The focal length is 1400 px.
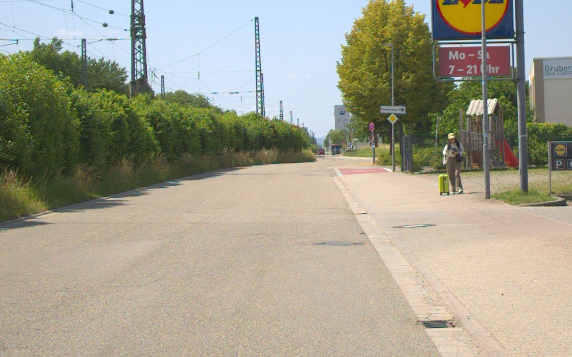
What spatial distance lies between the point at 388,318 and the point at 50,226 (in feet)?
51.5

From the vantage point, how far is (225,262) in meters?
18.9

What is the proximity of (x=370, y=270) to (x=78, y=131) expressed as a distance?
2162 centimetres

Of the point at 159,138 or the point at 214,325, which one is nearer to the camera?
the point at 214,325

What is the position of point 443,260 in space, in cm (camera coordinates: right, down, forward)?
(212, 110, 1873)

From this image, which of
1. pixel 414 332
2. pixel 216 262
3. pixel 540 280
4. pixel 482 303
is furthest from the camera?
pixel 216 262

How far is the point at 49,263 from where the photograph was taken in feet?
62.0

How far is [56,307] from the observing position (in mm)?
13843

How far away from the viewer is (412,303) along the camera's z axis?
14.1 m

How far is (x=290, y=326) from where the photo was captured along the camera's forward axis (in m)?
12.3

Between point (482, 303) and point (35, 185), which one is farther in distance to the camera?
point (35, 185)

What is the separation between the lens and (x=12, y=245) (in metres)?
22.5

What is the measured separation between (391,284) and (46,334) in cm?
526

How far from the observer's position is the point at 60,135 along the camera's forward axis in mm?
35564

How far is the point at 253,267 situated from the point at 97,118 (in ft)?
81.0

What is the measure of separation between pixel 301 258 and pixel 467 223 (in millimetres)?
7511

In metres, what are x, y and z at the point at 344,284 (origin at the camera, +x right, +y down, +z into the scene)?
(0.67, 1.21, 16.05)

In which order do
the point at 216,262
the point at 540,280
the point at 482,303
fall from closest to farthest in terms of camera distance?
the point at 482,303, the point at 540,280, the point at 216,262

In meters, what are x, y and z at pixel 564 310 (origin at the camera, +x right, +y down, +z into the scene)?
(2.54, 1.20, 12.74)

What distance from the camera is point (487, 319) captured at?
12.4 meters

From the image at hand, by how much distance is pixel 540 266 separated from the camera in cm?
1714

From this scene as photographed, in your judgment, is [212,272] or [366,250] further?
[366,250]

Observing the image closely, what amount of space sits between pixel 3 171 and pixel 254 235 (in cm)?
884
